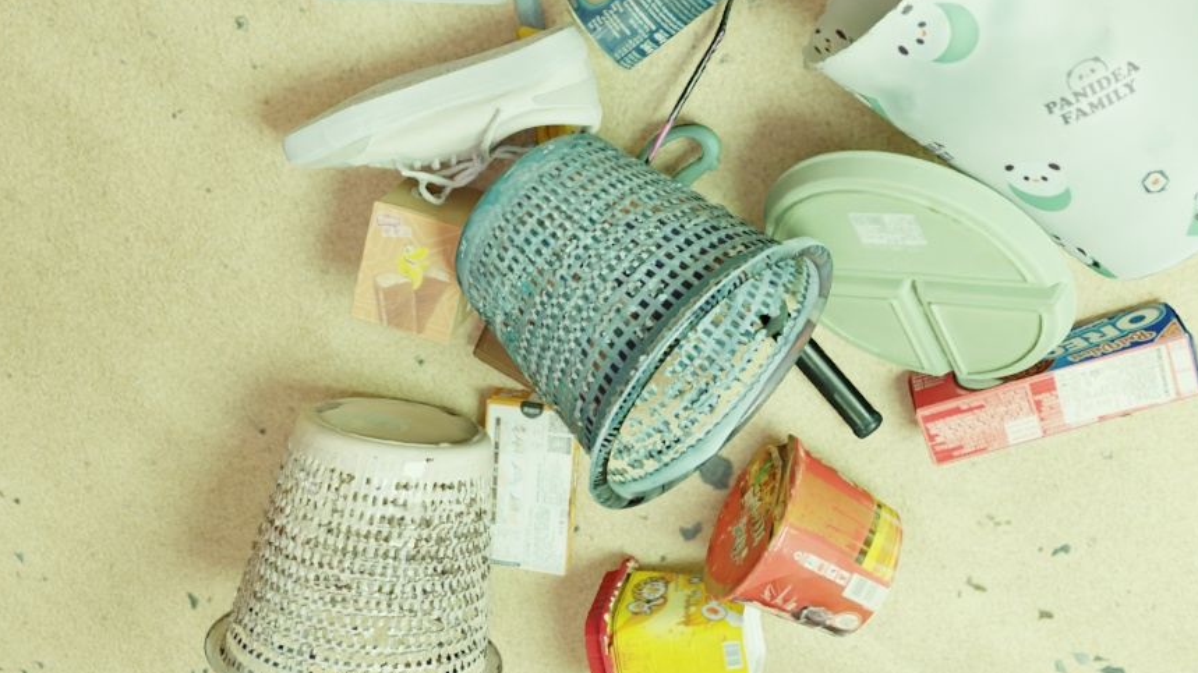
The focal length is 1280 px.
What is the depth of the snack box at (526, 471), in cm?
105.1
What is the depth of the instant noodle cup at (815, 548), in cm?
98.7
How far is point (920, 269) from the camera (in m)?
0.88
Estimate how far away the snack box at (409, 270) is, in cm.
96.8
